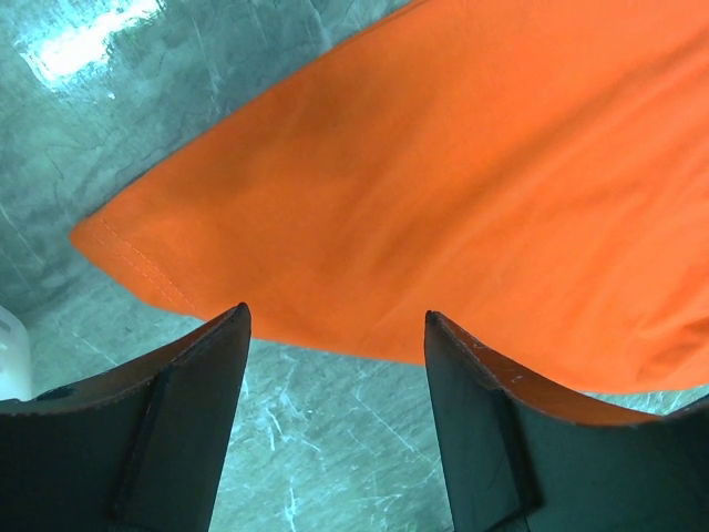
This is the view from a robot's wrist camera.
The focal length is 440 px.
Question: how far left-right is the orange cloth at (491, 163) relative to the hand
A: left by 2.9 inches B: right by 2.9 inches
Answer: B

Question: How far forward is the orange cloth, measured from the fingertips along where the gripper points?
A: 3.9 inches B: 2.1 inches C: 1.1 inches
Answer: A

